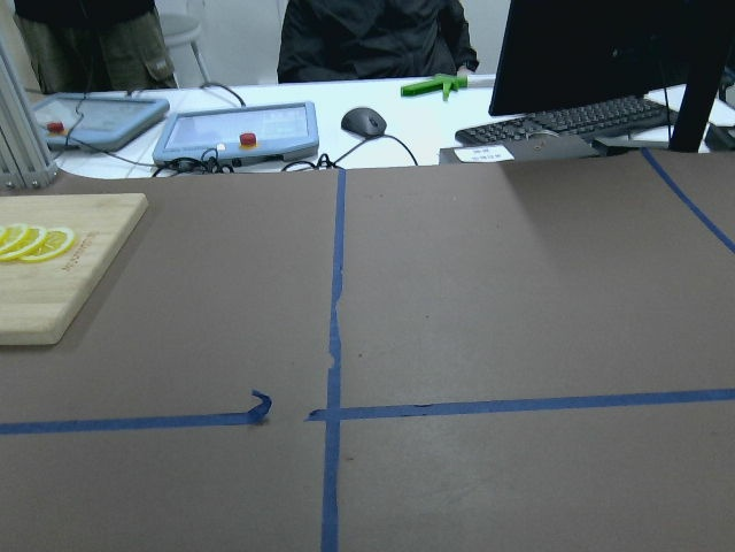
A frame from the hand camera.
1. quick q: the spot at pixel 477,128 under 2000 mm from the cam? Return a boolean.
true
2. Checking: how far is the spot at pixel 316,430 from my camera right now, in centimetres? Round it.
38 cm
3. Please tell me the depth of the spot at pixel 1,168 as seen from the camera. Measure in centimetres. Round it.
65 cm
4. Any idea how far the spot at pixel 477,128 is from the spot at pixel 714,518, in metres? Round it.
0.81 m
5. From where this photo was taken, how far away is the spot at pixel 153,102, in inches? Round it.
45 in
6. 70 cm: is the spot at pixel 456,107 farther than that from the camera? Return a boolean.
true
